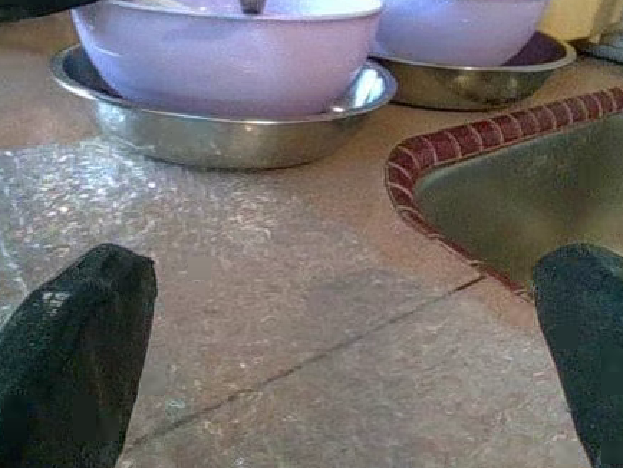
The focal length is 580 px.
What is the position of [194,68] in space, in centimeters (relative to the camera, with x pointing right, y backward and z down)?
(-4.5, -21.8, -6.3)

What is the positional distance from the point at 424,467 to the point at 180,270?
0.320ft

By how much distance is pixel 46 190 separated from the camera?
0.225 meters

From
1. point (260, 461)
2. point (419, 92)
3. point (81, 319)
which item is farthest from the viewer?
point (419, 92)

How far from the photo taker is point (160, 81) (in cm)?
22.3

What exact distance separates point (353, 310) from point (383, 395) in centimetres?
3.4

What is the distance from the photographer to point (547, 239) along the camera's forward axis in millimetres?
411

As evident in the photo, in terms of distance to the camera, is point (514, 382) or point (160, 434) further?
point (514, 382)

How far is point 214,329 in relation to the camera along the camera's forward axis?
16.3 cm

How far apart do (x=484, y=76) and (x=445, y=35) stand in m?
0.038

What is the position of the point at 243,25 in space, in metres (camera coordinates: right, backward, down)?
(-0.025, -0.210, -0.077)

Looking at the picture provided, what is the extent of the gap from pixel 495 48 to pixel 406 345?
9.55 inches

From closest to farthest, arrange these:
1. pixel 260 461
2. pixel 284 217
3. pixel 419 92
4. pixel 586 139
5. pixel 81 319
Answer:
pixel 81 319
pixel 260 461
pixel 284 217
pixel 419 92
pixel 586 139

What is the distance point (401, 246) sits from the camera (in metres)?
0.209

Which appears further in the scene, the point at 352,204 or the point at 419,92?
the point at 419,92

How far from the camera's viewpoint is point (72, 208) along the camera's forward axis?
0.215 meters

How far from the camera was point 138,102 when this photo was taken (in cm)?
23.5

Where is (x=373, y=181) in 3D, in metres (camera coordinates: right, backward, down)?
(0.027, -0.251, -0.023)

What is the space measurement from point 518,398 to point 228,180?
14.4 centimetres

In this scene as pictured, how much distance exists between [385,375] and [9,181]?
0.562 feet

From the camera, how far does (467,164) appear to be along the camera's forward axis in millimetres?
311

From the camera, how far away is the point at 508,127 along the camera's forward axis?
33.7 centimetres

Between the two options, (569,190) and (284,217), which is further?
(569,190)
